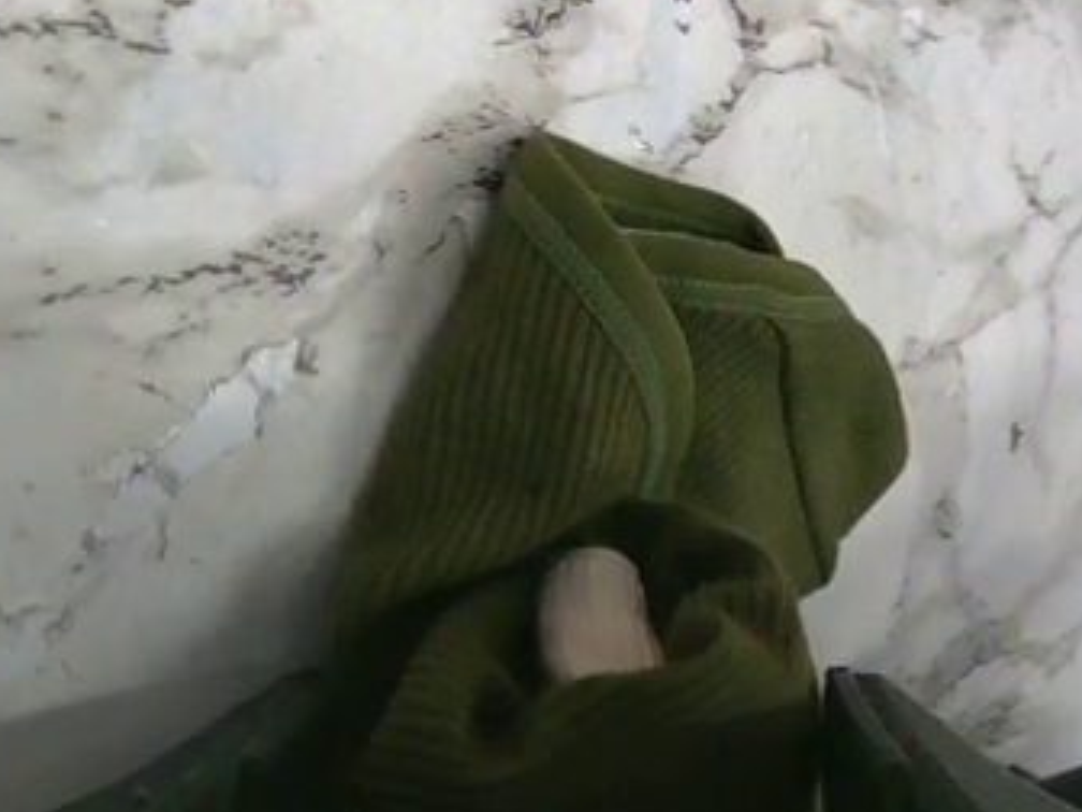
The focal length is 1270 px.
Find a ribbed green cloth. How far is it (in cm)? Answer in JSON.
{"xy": [652, 388], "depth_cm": 15.1}
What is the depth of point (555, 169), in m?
0.148
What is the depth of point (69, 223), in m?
0.116
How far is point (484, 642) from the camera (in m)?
0.142
